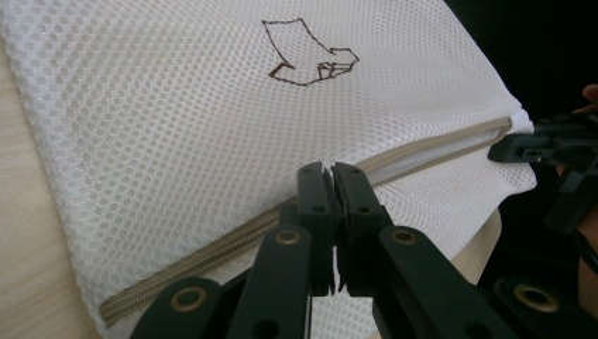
Estimate the real-world distance between the small brown line drawing near <306, 54> and the spot at <121, 99>. (Unit: cm) Just the number.
Answer: 11.7
Estimate the real-world distance between the spot at <110, 180> and the spot at <240, 76>. (Unit: cm) Just the number.
Answer: 9.0
Estimate the real-world distance between the spot at <144, 236> and the spot at <405, 245>. (Unit: cm) Just the number.
Answer: 9.7
